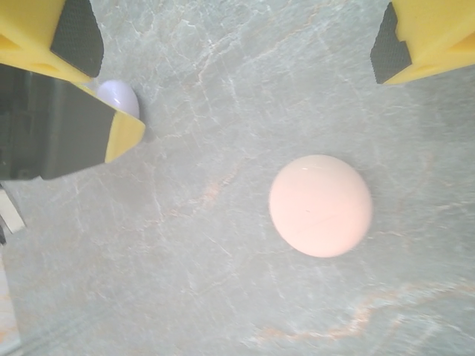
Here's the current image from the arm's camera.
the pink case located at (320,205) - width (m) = 0.05
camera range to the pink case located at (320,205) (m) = 0.13
